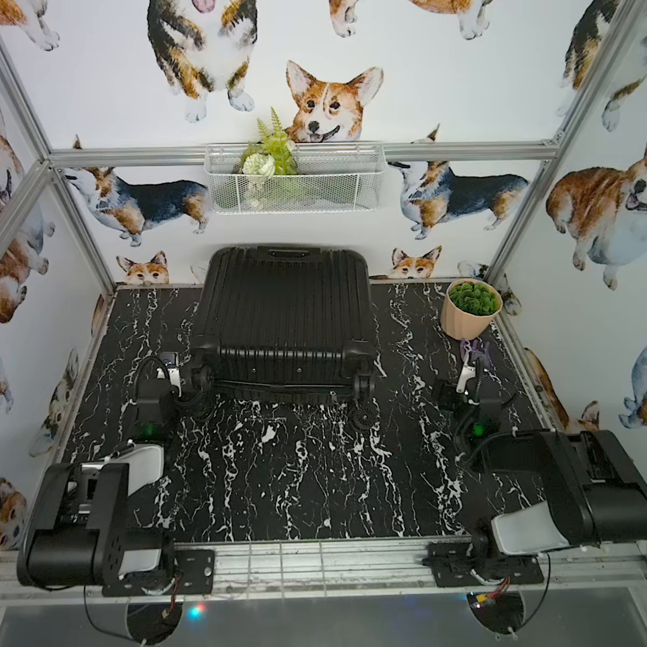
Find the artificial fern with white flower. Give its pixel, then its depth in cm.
(260, 166), 84.4 cm
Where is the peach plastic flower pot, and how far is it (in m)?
(460, 325), 1.039 m
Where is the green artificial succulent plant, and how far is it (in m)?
(474, 298), 1.047 m
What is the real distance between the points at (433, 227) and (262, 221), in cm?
48.6
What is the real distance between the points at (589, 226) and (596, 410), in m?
0.41
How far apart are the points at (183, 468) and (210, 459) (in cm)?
6.0
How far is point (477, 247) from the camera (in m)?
1.20
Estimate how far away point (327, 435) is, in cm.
92.9
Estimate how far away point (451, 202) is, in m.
1.10
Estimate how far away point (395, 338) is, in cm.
111.1
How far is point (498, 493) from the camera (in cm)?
84.5
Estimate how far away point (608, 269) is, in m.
0.85
